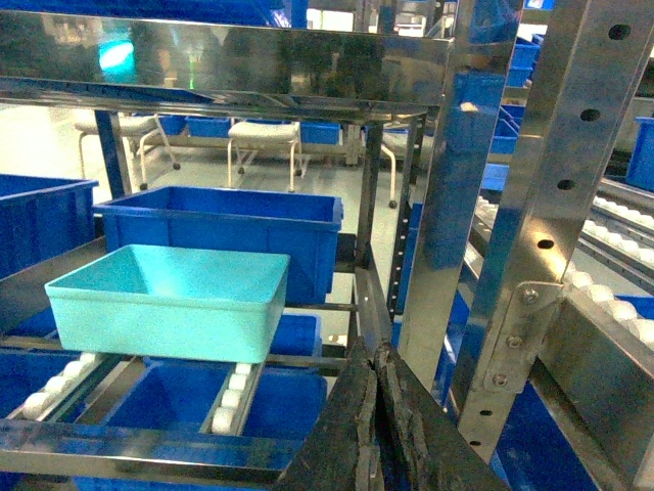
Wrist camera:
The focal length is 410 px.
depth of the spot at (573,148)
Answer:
Close to 286 mm.
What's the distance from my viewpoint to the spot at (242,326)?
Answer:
I'd say 574 mm.
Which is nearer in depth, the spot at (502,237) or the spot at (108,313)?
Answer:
The spot at (502,237) is nearer.
